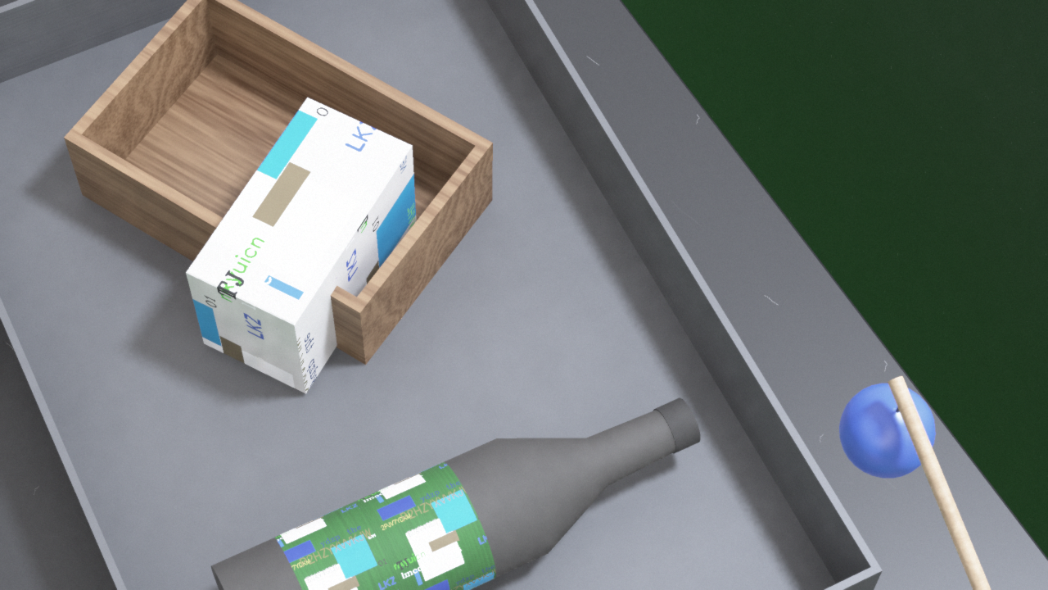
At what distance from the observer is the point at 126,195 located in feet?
4.500

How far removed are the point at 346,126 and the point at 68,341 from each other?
0.755ft

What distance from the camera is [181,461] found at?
4.352ft

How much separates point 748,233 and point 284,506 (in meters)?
0.361

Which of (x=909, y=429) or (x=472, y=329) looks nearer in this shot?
(x=909, y=429)

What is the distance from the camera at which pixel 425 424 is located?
134.1cm

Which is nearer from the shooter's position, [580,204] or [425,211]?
[425,211]

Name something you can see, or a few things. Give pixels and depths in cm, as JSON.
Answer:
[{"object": "bottle", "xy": [461, 514], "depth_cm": 123.2}, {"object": "bin", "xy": [230, 121], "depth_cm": 144.5}]

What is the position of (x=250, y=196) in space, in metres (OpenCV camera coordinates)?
(-0.169, -0.061, 1.305)

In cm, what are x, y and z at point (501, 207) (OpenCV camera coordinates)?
(-1.5, -5.9, 141.9)

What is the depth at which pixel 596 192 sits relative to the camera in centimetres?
142.6

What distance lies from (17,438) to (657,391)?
0.407m

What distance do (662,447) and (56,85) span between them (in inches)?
19.77

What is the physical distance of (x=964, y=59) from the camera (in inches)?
61.41

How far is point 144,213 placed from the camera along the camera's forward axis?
137.8cm

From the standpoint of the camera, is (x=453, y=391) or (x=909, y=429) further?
(x=453, y=391)

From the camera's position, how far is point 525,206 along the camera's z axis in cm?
142.0

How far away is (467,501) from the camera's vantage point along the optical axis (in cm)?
123.5
